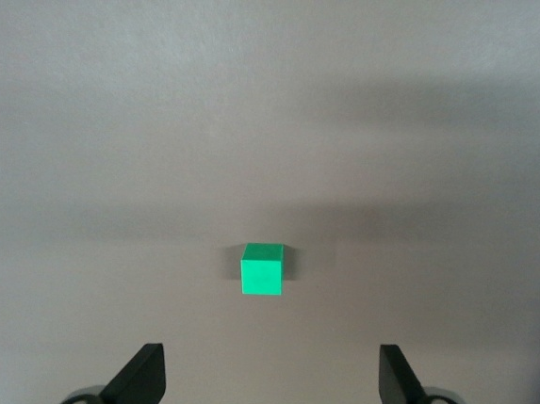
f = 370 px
Operator: Looking at the picture, what's the actual width of the green cube? A rough figure will do. Answer in a sentence.
Robot: It measures about 4 cm.
Operator: Looking at this photo, what's the depth of the green cube? A rough figure will do. Answer in a sentence.
Robot: Its depth is about 31 cm.
